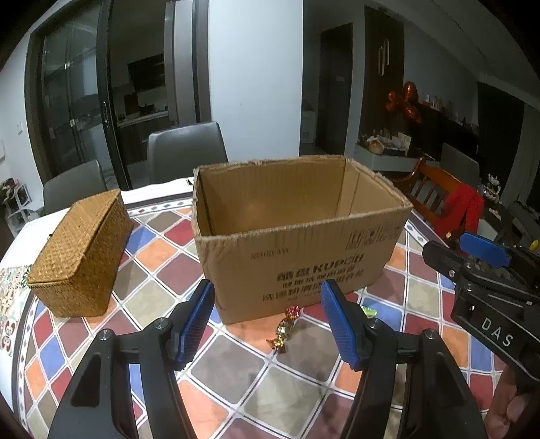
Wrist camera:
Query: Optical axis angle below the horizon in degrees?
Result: 37
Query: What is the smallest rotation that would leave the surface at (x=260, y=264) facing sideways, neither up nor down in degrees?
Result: 1
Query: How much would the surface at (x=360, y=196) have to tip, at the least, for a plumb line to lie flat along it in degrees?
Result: 0
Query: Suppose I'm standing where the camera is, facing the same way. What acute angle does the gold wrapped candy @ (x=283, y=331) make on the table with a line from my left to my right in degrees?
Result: 66
